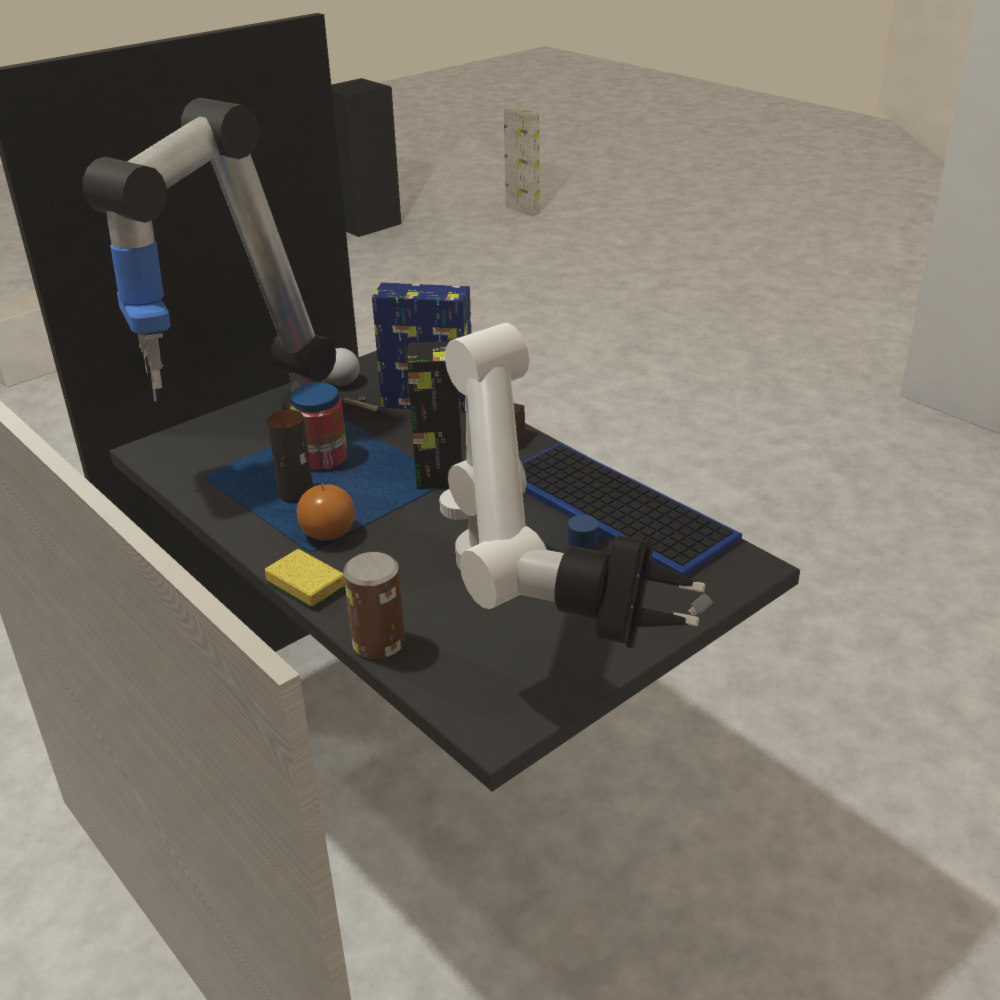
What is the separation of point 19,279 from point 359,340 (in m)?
1.460

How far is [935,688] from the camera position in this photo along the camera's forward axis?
2.296 meters

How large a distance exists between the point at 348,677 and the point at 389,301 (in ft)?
2.883

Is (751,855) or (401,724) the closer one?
(751,855)

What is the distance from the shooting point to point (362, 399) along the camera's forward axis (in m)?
1.966

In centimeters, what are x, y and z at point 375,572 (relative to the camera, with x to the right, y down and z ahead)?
(-14.8, 8.6, 135.2)

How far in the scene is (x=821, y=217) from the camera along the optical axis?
4.605m

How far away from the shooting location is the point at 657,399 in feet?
10.975

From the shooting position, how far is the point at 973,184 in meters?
2.914

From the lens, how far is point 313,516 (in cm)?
157.3

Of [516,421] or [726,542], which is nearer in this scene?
[726,542]

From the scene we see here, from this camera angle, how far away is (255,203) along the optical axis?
5.402ft

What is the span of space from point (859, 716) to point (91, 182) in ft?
5.507

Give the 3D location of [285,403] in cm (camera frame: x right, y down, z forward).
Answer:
(-35.8, -16.1, 189.4)

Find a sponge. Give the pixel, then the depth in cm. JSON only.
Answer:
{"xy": [305, 579], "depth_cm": 150.2}

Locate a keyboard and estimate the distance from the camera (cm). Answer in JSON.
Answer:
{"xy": [626, 508], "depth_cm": 164.3}

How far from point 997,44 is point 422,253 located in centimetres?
222.2

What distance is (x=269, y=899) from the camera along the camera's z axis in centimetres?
124.2

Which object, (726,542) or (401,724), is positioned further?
(401,724)
